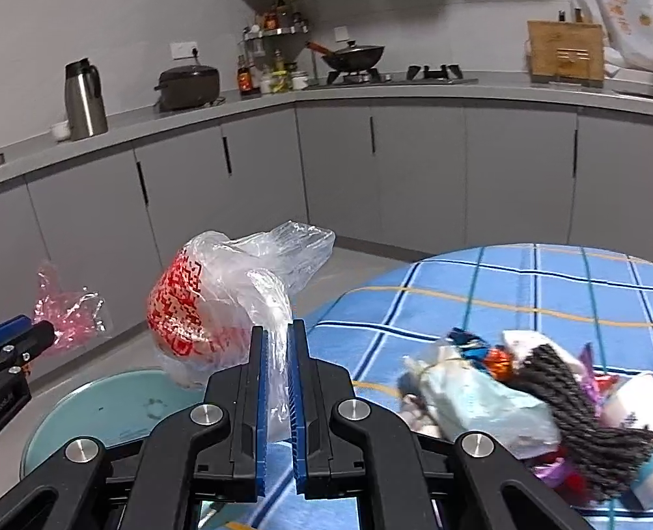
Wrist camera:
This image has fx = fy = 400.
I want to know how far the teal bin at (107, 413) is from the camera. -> about 38 cm
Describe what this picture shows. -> A black gripper with blue-lined fingers holds a clear plastic bag with red printing in a kitchen with grey cabinets, beside a blue checked cloth piled with assorted bags and wrappers.
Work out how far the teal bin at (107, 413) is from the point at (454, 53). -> about 202 cm
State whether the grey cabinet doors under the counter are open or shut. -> The grey cabinet doors are shut.
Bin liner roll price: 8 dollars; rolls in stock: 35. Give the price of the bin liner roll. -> The bin liner roll costs 8 dollars.
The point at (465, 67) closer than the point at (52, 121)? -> no
